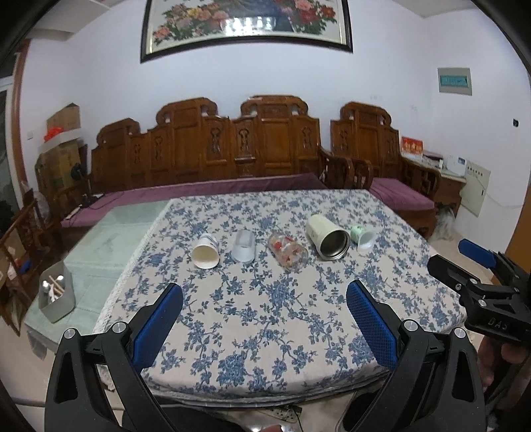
- The frosted plastic cup at column 364, row 236 is fixed in place; which horizontal direction should the paper cup at column 205, row 255 be shifted to reach it?
A. left
B. right
- B.
- Does the paper cup at column 205, row 255 come in wider than 10 cm?
A. Yes
B. No
- B.
